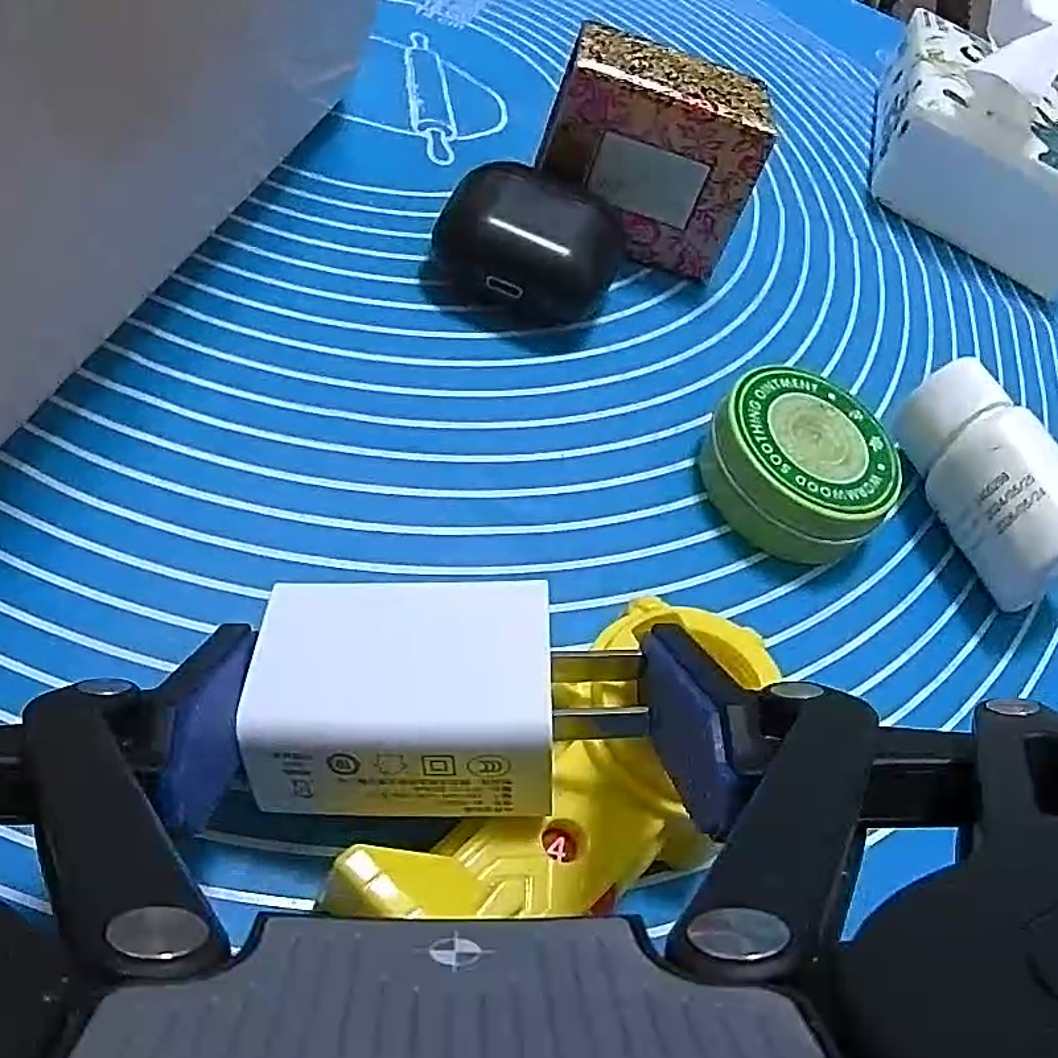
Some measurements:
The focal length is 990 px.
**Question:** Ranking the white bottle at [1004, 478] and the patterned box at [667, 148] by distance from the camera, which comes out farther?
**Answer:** the patterned box

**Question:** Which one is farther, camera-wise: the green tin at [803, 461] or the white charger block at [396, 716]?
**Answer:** the green tin

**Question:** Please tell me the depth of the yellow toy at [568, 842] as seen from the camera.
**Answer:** roughly 5.6 in

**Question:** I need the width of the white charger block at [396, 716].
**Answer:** roughly 1.6 in

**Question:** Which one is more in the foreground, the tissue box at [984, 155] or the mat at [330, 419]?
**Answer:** the mat

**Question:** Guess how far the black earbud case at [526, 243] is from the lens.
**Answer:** roughly 9.5 in

